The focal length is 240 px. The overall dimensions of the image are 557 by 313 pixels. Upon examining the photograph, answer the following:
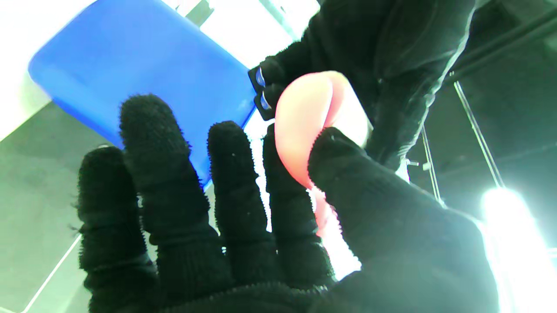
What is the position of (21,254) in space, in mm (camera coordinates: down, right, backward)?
(135, -356, -331)

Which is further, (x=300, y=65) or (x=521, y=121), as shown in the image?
(x=521, y=121)

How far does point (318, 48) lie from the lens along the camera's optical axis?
0.162 meters

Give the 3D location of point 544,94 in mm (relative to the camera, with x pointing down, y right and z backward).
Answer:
(-629, 2591, -2196)

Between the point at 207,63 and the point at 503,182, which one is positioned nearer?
the point at 207,63

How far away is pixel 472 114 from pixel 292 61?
314.5 cm

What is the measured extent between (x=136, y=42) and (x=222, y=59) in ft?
0.374

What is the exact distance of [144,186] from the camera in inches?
2.53

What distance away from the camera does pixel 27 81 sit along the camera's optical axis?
0.281 meters

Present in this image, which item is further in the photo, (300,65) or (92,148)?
(92,148)

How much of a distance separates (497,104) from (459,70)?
54.4 cm

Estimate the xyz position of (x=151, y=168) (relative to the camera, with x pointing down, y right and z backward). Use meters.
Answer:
(0.002, -0.032, -0.064)

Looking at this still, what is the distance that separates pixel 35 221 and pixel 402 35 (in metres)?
0.507

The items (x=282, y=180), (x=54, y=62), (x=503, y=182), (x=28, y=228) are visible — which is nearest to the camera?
(x=282, y=180)

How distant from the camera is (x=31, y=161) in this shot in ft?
1.234

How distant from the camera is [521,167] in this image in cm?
216.0

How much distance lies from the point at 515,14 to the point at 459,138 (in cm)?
145.1

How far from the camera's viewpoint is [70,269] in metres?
0.352

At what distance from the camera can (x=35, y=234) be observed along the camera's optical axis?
34.7 centimetres

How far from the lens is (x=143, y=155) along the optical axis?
6.3 centimetres

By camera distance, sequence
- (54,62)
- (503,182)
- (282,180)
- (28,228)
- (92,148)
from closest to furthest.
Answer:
(282,180)
(54,62)
(28,228)
(92,148)
(503,182)

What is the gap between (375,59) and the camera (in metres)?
0.135
